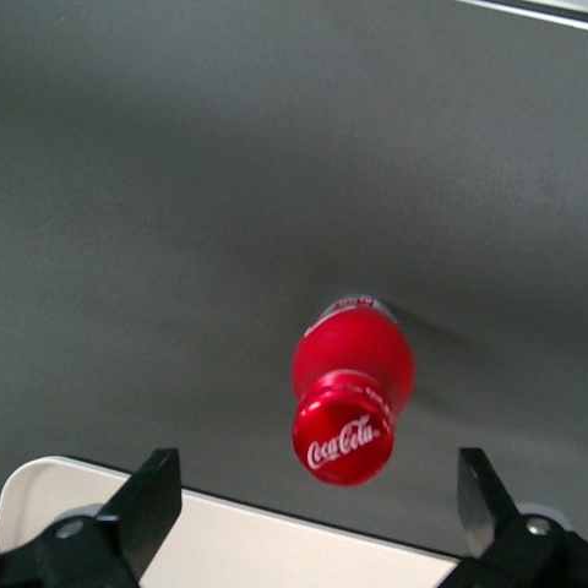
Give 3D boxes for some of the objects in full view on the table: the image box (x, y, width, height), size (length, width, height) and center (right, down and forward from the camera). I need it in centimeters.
red Coca-Cola bottle: [292, 295, 122, 190], [4.3, 4.1, 18.4], [2.8, 2.4, 21.4] cm

